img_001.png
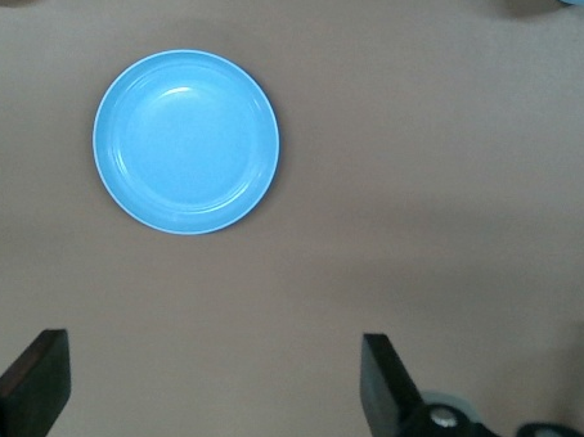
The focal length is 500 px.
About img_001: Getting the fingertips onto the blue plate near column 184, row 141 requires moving 0.060 m left, 0.040 m up and 0.392 m forward.
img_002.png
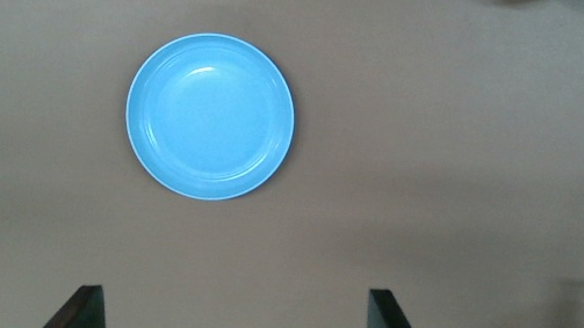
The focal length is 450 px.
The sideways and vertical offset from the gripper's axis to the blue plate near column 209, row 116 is 0.059 m left and 0.039 m up.
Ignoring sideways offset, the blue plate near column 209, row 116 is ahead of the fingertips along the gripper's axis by 0.391 m.
